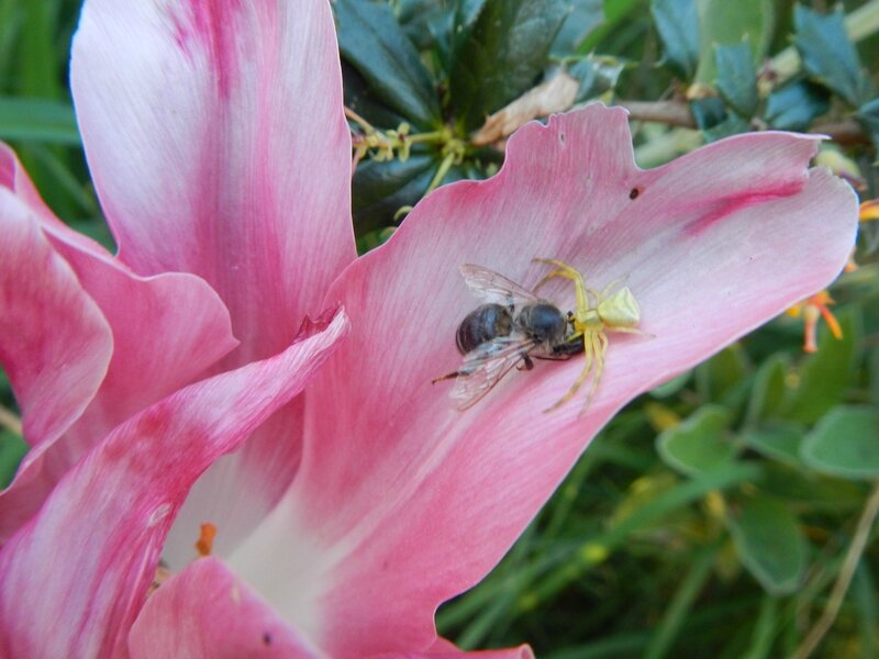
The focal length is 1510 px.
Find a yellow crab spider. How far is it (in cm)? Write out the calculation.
Pixel: (593, 323)
Endpoints: (578, 271), (585, 411)
Size in the image = sqrt((585 - 578)^2 + (411 - 271)^2) = 140 px
Real size: about 1.4 cm
Distance from the camera = focal length * real size / size in the image = 1510 * 1.4 / 140 = 15.1 cm
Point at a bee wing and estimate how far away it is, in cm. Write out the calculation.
Pixel: (488, 367)
Endpoints: (452, 399), (523, 335)
Size in the image = sqrt((523 - 452)^2 + (399 - 335)^2) = 96 px
Real size: about 1.0 cm
Distance from the camera = focal length * real size / size in the image = 1510 * 1.0 / 96 = 15.7 cm
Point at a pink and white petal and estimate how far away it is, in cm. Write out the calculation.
Pixel: (507, 453)
Endpoints: (265, 593), (801, 136)
Size in the image = sqrt((801 - 265)^2 + (593 - 136)^2) = 704 px
Real size: about 7.3 cm
Distance from the camera = focal length * real size / size in the image = 1510 * 7.3 / 704 = 15.7 cm
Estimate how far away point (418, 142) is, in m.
0.191
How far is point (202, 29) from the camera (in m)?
0.159
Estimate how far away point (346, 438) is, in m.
0.166
